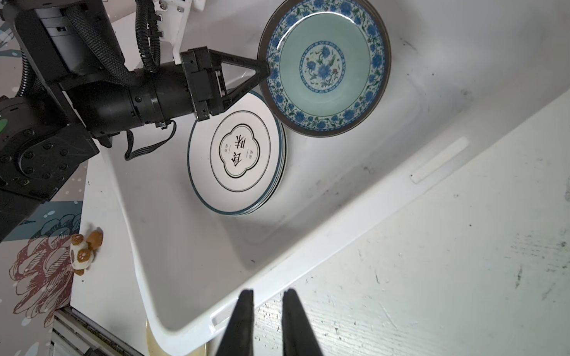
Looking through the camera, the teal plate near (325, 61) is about 28.4 cm away.
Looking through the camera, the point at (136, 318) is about 52.6 cm away.
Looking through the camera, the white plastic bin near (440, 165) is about 17.0 cm away.
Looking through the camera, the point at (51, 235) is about 66.2 cm away.
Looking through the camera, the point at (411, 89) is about 31.0 cm away.
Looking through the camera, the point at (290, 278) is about 21.4 cm away.
